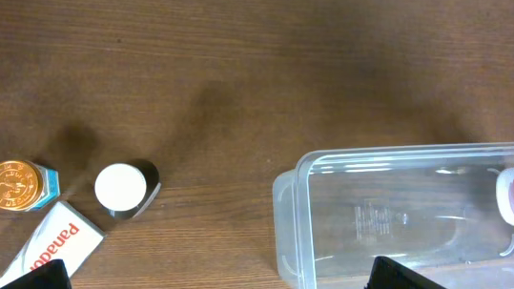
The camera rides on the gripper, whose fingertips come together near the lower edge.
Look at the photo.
TCP approach distance the container at x=23, y=187 ... 13.6 cm.
the container at x=23, y=187 horizontal side vs hand ... Left.
